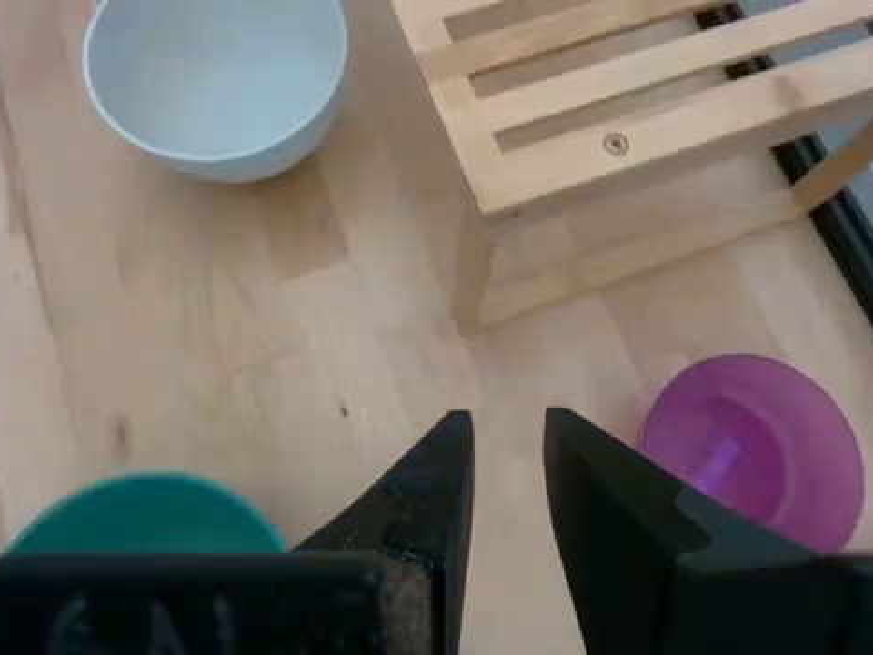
teleop check: sideways distance from claw to the purple bowl at x=753, y=453? -> 17.2 centimeters to the right
Based on this wrist cam shot, is the teal bowl at x=146, y=513 left of where the TCP is now? Write 1 for yes and 0 for no. -> 1
How much more must the gripper move forward for its fingers to be level with the purple bowl at x=753, y=453? -> ~20.7 centimeters
How far must I push the gripper forward so the fingertips line up with the teal bowl at x=146, y=513? -> ~16.4 centimeters
